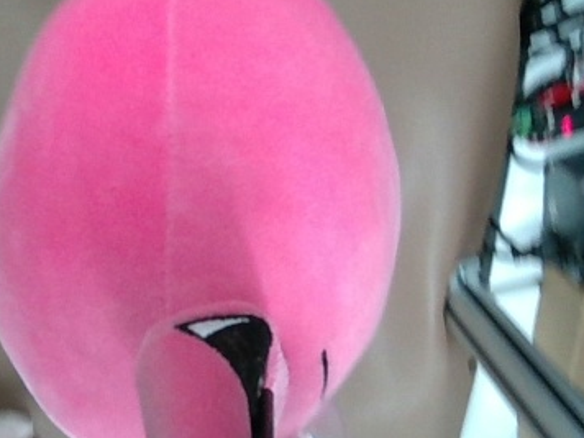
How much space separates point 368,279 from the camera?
7.88 inches

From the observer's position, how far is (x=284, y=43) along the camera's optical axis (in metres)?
0.224

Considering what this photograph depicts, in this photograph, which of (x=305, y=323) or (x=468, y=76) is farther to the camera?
(x=468, y=76)

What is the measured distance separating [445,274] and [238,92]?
1.623 feet

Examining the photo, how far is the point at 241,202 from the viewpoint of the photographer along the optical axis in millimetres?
182

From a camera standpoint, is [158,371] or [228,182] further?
[228,182]

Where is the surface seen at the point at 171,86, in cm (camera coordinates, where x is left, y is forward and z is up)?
(3.8, 19.7, 4.2)

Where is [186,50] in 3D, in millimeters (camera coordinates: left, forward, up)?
(35, 209, 56)

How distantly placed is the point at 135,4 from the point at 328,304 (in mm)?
123

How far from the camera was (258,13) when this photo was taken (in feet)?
0.750

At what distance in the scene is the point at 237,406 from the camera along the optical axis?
131mm

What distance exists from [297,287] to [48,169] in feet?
0.268

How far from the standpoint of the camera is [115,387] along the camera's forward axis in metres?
0.181

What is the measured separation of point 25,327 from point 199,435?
101mm

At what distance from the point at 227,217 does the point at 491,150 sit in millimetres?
470

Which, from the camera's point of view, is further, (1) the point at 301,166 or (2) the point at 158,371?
(1) the point at 301,166

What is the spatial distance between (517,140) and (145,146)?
507 millimetres

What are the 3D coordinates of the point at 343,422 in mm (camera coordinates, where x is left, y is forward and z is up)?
(-58, 725, -230)

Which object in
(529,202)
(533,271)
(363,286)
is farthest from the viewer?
(533,271)

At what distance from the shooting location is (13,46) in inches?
15.33

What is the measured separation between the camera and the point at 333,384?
0.194 meters

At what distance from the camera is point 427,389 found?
0.739m

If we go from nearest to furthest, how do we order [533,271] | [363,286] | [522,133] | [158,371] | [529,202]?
[158,371] < [363,286] < [522,133] < [529,202] < [533,271]
